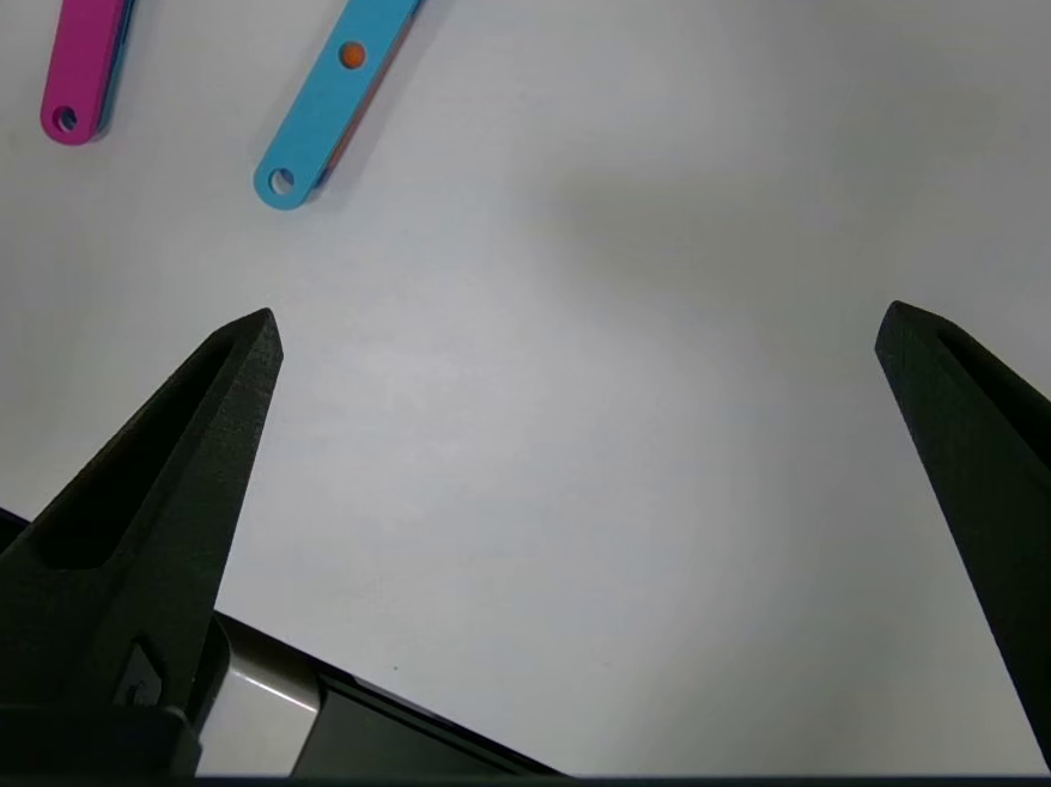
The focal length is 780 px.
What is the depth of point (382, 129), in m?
0.284
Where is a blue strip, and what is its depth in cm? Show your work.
Position in the image: (383, 13)
Edges: (325, 45), (380, 75)
Size in the image = √((380 - 325)² + (75 - 45)²) = 63 px
Physical size ≈ 2.1 cm
Distance from the camera = focal length · physical size / size in the image = 780 · 2.1 / 63 = 26.0 cm
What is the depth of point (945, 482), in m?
0.107
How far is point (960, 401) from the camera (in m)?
0.102
